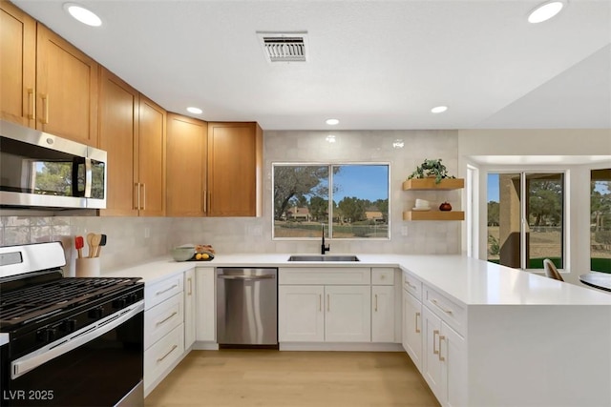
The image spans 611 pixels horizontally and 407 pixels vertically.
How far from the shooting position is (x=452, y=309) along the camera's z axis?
6.11 feet

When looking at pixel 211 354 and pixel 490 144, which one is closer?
pixel 211 354

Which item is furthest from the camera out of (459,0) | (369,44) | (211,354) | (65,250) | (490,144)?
(490,144)

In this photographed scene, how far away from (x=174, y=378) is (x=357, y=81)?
274 centimetres

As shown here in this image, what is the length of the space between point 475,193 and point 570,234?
1.43 metres

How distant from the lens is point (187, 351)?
9.57 ft

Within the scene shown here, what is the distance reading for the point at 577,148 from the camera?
146 inches

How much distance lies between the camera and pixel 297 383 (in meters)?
2.46

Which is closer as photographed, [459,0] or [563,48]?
[459,0]

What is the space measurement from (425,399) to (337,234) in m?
1.88

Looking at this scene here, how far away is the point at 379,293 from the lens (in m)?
2.98

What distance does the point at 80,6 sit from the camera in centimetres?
148

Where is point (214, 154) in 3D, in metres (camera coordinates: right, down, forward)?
(-0.98, -0.52, 3.34)

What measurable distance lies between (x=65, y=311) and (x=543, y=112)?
411 centimetres

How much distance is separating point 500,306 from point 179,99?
2.79 metres

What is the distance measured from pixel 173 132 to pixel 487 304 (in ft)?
9.80

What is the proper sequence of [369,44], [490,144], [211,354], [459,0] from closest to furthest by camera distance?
[459,0]
[369,44]
[211,354]
[490,144]

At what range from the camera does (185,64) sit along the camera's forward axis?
204 centimetres

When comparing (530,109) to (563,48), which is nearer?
(563,48)

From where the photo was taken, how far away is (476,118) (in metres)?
3.18

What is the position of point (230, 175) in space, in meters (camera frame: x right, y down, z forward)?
(-0.81, -0.30, 3.34)

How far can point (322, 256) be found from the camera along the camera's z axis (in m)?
3.52

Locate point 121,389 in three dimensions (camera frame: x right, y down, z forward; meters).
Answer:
(-1.07, 1.09, 1.82)
